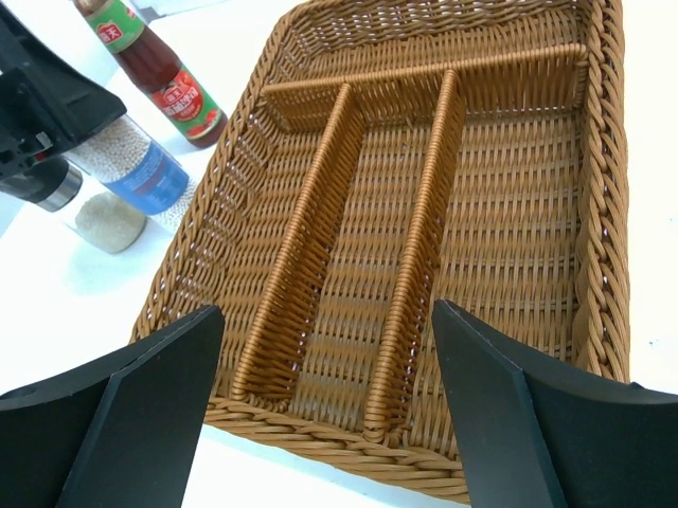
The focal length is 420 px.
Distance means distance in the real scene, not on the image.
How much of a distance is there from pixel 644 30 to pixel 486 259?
0.764 ft

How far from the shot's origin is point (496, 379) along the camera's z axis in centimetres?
9.0

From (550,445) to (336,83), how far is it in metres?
0.32

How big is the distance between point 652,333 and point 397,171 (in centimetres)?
20.1

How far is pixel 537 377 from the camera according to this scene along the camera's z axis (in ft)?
0.26

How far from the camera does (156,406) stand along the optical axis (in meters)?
0.10

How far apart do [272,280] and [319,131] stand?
0.19 meters

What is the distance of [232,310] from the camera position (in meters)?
0.34

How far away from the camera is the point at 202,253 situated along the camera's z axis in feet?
1.10

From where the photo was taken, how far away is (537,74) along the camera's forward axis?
11.18 inches

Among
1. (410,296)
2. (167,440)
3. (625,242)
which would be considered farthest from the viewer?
(410,296)

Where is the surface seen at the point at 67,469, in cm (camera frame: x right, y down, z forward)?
(-4.4, 3.4, 6.6)

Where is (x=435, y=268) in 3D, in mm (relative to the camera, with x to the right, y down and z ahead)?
(65, 7, 284)

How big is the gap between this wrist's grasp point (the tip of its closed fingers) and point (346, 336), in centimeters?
14.4

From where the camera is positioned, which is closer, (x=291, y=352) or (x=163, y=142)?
(x=291, y=352)

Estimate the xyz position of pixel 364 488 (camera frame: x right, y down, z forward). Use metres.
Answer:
(0.014, 0.138, 0.247)

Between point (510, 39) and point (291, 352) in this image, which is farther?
point (510, 39)

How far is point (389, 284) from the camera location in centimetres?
29.5

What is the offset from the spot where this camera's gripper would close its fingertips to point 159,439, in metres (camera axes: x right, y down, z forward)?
(-0.038, 0.024, -0.052)

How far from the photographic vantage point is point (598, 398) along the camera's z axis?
0.06 metres

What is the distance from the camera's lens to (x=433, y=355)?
259mm

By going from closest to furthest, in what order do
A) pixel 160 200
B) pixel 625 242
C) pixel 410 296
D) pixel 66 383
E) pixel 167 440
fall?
1. pixel 66 383
2. pixel 167 440
3. pixel 625 242
4. pixel 410 296
5. pixel 160 200

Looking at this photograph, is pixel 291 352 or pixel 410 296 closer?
pixel 410 296

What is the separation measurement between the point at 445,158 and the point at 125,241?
33.8 centimetres

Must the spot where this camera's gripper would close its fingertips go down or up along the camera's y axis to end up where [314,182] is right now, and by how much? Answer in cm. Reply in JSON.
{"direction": "up", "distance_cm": 7.3}

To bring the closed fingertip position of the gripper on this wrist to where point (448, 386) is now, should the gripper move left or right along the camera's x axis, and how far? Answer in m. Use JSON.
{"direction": "right", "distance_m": 0.039}

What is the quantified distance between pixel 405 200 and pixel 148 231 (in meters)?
0.28
